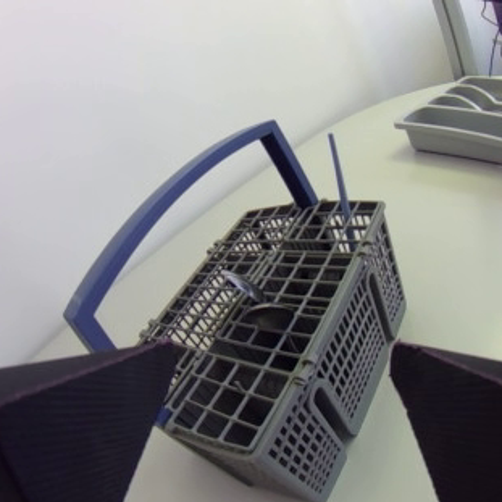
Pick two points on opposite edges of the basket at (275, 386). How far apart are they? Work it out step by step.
Actual size ≈ 17.7 cm
Edges: (198, 268), (376, 384)
Size in the image = √((376 − 198)² + (384 − 268)²) = 212 px
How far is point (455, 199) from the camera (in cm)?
44.2
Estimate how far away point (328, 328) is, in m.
0.206
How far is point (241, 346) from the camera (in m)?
0.221
